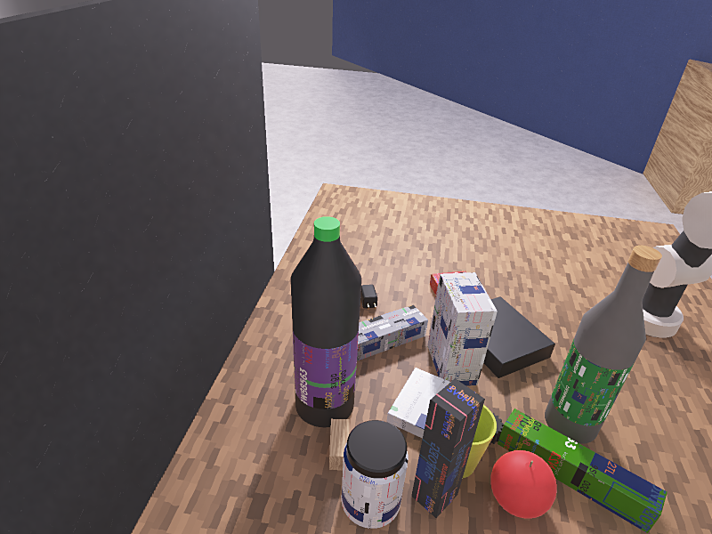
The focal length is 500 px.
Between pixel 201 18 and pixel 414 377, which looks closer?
pixel 414 377

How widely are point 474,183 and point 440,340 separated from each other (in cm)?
224.8

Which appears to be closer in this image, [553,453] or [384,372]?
[553,453]

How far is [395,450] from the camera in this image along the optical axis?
0.552 m

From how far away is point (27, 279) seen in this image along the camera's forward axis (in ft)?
1.906

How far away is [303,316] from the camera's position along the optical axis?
0.604 meters

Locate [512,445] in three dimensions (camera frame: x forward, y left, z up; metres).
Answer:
(0.684, -0.215, -0.245)

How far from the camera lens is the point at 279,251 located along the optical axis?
2.206 metres

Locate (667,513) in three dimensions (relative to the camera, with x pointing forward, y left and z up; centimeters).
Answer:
(62.9, -39.3, -31.1)

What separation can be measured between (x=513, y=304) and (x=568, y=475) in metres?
0.377

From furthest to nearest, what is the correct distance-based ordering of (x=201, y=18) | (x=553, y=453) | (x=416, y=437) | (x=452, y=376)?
(x=201, y=18) → (x=452, y=376) → (x=416, y=437) → (x=553, y=453)

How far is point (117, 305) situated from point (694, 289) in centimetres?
110.3

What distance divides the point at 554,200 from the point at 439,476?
2466 mm

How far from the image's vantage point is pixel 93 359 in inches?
28.53

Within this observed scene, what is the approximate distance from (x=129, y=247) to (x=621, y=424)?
79.5 cm

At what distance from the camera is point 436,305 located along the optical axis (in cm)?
79.6

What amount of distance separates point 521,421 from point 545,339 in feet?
0.655

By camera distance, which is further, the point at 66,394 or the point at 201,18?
the point at 201,18

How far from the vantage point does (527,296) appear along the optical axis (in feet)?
3.240

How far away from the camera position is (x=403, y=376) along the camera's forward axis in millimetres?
799

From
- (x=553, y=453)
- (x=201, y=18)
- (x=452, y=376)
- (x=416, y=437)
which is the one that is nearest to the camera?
(x=553, y=453)

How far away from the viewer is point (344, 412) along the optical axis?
2.336 feet

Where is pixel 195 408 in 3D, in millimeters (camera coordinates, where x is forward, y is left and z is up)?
(1117, 360, -319)
